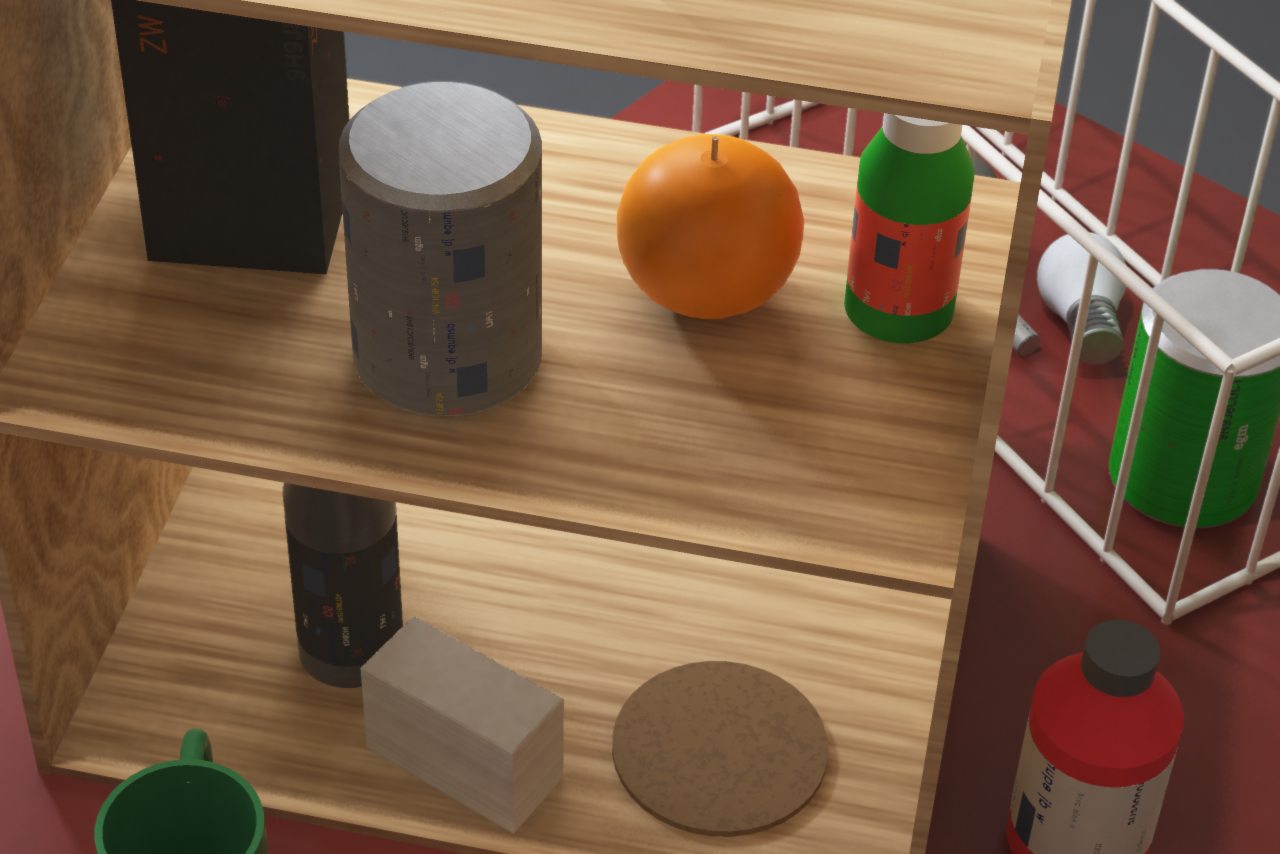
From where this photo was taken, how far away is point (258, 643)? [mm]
1189 mm
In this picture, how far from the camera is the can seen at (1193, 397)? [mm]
1203 mm
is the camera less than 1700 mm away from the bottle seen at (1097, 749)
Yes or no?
yes
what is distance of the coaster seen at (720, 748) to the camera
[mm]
1147 mm
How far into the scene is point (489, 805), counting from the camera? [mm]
1113 mm
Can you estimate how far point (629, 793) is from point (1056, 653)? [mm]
219 mm
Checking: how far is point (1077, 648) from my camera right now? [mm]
1208 mm
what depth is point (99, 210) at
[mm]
1076 mm
